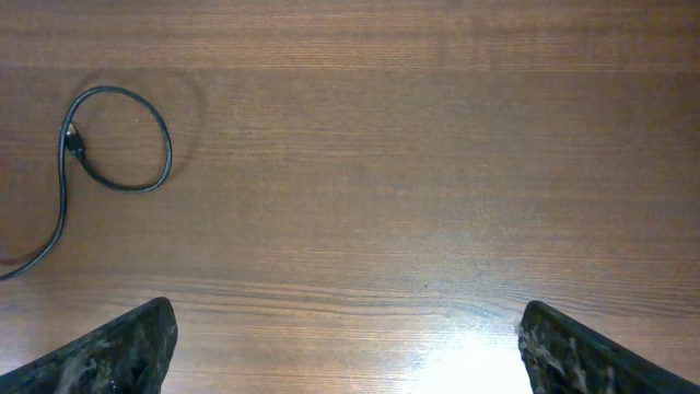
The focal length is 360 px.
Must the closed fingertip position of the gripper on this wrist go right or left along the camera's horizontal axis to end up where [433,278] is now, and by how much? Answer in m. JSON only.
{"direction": "right", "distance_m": 0.098}

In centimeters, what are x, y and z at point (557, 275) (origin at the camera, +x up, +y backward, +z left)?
(-9.1, -40.0, -23.9)

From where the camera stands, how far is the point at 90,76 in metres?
0.397

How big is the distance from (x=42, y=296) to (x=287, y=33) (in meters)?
0.405

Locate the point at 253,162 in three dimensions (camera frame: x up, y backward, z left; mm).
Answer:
(37, -398, 105)

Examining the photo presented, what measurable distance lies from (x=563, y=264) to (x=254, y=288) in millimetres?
351

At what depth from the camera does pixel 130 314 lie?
0.081 metres

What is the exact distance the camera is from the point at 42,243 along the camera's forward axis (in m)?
0.397

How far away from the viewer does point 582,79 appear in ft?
1.314

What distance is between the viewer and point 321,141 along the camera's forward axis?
1.308ft

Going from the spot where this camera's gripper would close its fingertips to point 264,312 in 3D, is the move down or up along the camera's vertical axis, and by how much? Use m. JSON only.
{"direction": "down", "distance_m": 0.096}

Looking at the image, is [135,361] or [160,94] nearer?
[135,361]

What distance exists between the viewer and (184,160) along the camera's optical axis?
0.398 meters

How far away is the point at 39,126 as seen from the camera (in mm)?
397

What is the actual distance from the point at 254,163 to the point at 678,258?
49.4 centimetres

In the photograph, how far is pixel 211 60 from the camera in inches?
15.67

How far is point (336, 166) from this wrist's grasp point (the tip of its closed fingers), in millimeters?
311

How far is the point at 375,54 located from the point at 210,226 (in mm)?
268

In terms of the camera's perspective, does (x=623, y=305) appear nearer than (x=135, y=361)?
No

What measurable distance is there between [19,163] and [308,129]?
0.330 m

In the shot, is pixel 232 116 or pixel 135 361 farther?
pixel 232 116

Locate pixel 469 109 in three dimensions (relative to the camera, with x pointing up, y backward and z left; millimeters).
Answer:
(97, -400, -139)

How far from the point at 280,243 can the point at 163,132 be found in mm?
181

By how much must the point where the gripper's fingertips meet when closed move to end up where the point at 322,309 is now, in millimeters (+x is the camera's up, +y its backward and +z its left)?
(-93, -304, 28)

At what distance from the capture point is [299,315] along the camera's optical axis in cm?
39.8
